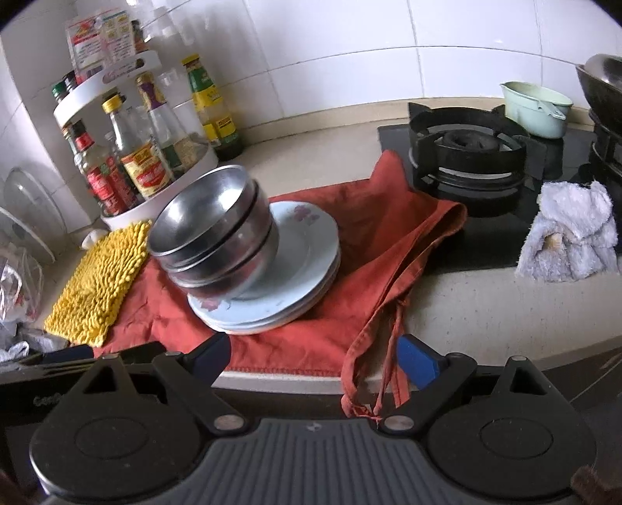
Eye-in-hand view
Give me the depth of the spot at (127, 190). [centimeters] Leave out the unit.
46.5
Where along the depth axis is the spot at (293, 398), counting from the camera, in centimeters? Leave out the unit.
24.0
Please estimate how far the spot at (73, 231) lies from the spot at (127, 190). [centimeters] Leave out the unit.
29.9
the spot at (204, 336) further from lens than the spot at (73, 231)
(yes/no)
No
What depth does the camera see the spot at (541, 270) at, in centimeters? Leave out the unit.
24.3
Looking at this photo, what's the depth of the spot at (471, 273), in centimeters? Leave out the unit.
27.2
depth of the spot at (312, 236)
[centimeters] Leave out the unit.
31.0
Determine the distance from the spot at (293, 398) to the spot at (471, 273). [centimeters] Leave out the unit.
21.4
